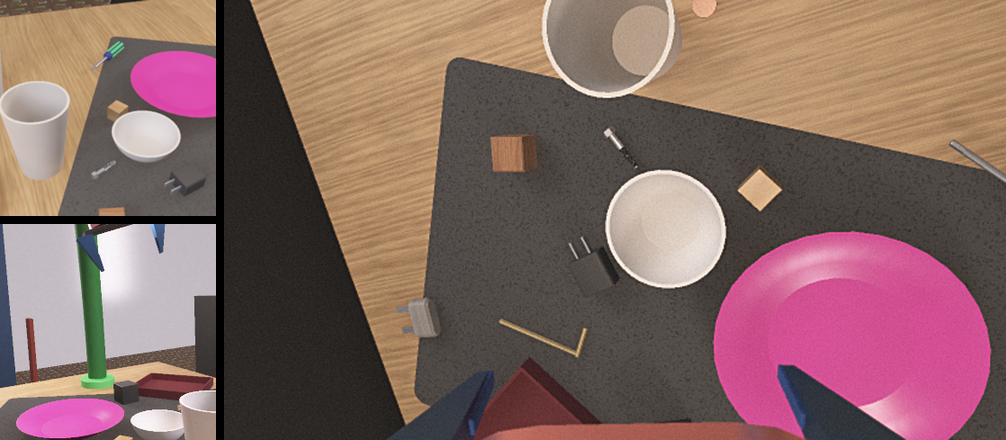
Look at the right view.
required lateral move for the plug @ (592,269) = left
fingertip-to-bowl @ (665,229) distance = 28.7 centimeters
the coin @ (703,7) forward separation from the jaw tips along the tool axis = 29.0 centimeters
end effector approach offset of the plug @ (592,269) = 27.8 centimeters
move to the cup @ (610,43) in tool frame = left: 1.5 centimeters, up: 9.8 centimeters, forward: 30.1 centimeters
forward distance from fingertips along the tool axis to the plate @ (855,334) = 23.7 centimeters
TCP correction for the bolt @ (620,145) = left: 0.7 centimeters, up: 1.9 centimeters
